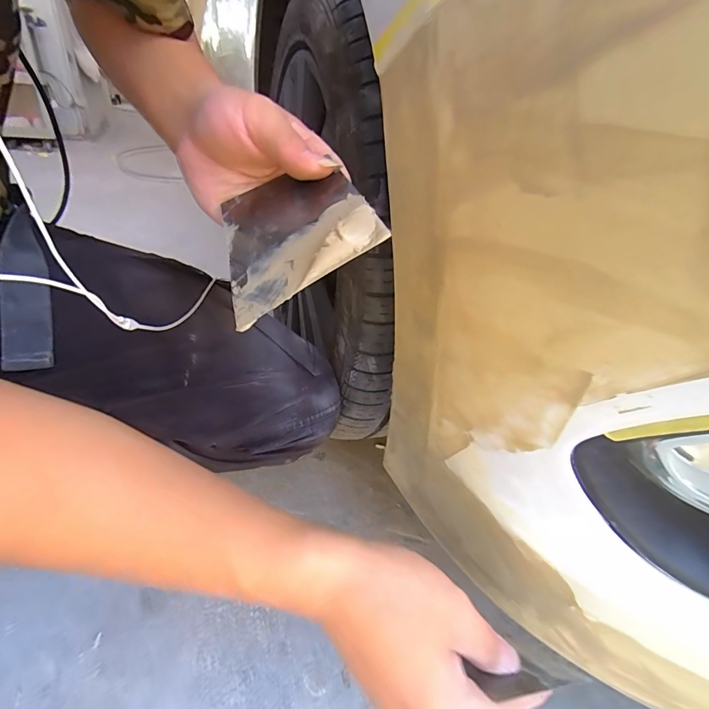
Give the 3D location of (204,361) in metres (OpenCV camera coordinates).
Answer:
(-0.138, 0.006, 0.377)

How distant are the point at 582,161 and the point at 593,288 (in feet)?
0.187

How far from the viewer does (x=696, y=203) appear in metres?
0.156

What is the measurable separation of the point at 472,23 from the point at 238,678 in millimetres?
556

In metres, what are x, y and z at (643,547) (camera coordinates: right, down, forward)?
(0.164, 0.110, 0.232)

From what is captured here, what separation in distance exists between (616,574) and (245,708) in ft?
1.175

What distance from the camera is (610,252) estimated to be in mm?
182

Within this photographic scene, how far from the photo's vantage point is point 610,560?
238 millimetres

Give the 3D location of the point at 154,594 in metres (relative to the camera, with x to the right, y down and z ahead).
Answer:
(-0.225, 0.270, 0.460)

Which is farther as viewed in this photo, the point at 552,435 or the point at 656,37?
the point at 552,435

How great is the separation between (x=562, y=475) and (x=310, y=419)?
24.2cm

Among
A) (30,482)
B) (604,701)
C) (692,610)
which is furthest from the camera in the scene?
(604,701)

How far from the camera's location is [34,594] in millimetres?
449

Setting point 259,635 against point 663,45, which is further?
point 259,635

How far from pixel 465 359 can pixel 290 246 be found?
0.132 m

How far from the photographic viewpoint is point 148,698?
0.384m

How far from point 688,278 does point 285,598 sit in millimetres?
230

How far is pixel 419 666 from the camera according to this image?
19.4cm

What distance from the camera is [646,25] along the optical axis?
15.8cm

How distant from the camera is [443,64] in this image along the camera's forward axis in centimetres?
23.4

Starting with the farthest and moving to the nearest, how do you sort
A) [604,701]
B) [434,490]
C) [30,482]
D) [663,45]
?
[604,701] → [434,490] → [30,482] → [663,45]

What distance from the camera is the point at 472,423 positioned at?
0.274 metres
